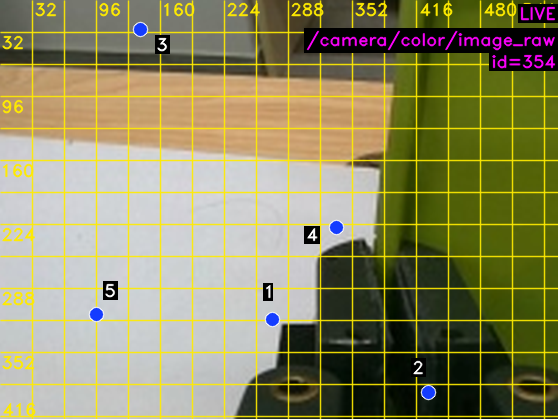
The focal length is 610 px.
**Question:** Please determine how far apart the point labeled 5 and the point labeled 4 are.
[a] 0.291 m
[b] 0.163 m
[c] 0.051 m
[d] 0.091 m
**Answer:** d

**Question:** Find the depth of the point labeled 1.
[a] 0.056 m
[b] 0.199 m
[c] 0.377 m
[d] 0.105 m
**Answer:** b

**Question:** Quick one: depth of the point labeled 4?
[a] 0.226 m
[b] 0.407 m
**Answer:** a

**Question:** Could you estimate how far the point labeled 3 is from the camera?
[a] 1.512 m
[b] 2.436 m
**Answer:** a

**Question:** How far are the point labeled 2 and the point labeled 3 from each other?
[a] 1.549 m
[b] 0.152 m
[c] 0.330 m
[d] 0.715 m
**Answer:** a

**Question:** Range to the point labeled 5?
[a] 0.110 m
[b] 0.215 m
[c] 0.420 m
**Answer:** b

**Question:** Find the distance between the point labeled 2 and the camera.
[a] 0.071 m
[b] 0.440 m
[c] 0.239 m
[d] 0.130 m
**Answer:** a

